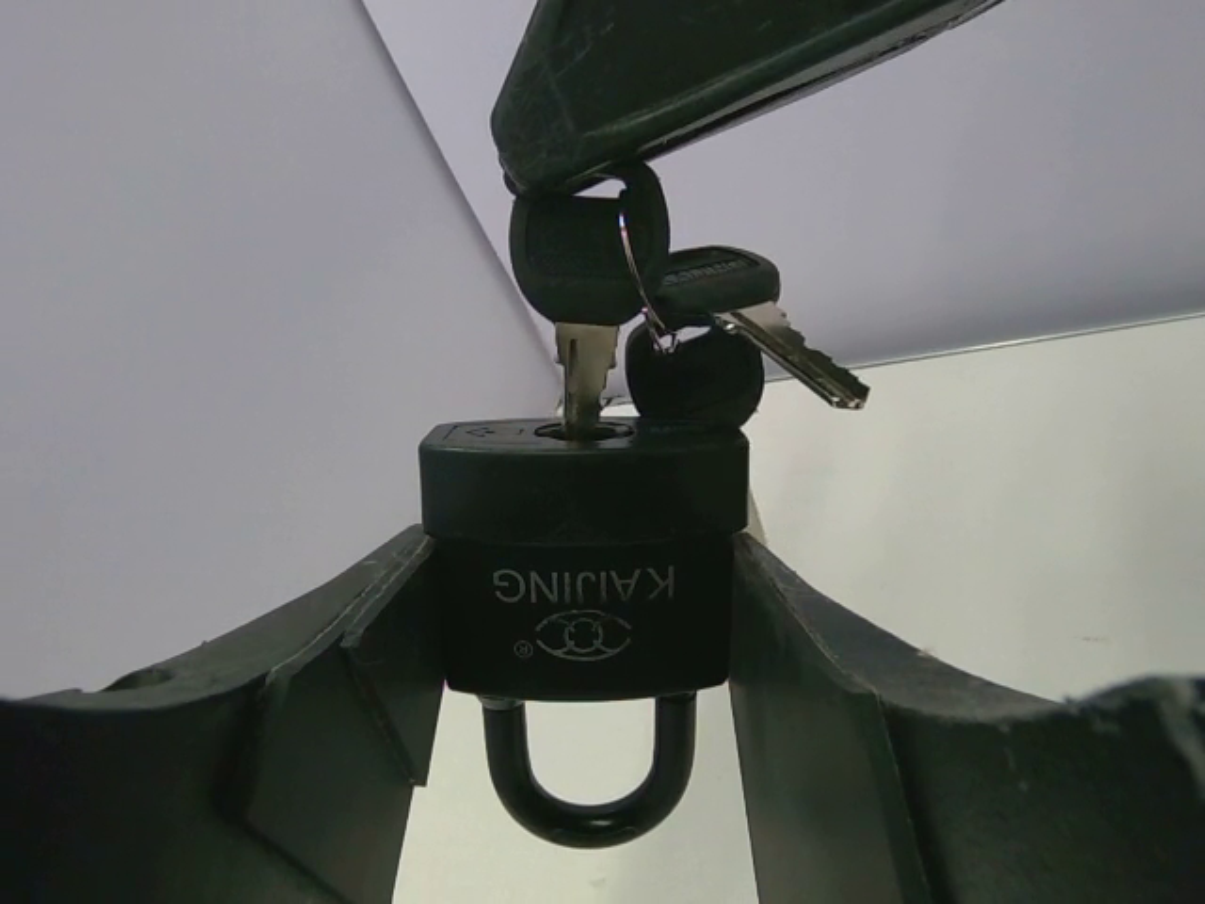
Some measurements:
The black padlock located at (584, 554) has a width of 5.1cm.
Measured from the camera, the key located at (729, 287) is 13.4cm away.
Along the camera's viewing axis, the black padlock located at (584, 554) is 12.2cm out.
